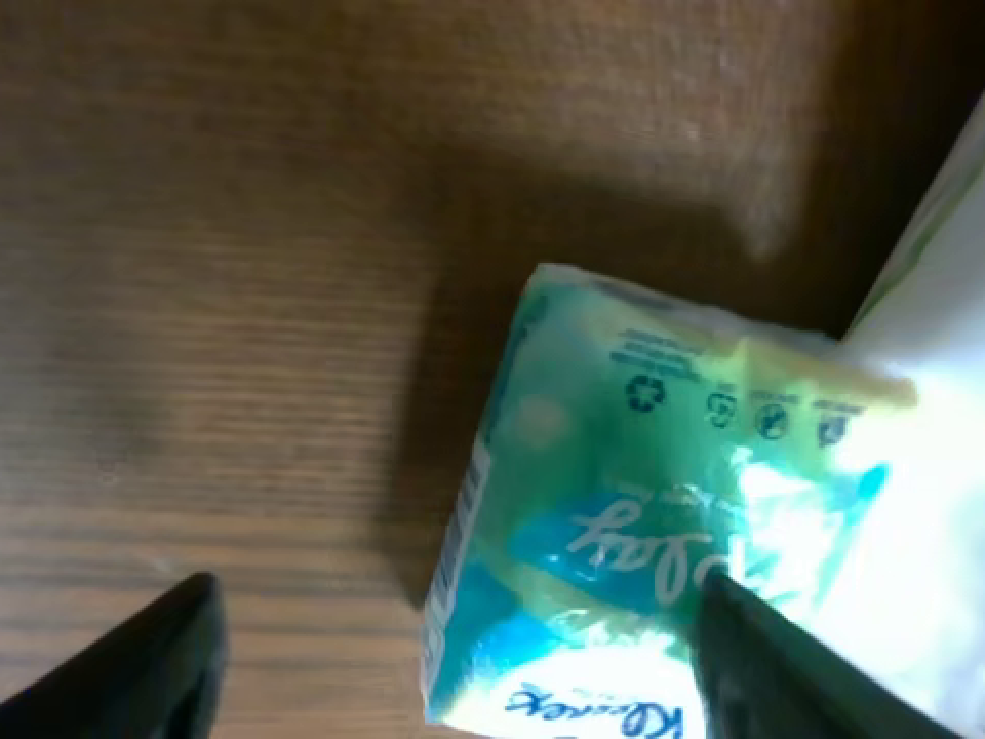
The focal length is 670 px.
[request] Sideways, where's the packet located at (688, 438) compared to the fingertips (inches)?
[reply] right by 1.1
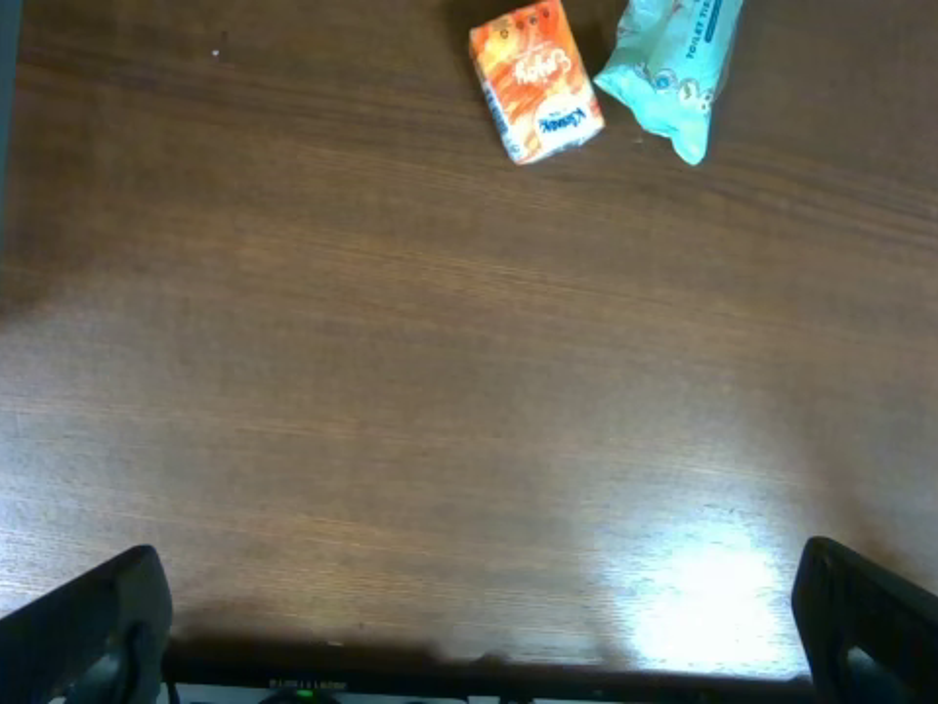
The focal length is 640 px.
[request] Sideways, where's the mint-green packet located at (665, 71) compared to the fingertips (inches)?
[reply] right by 3.8
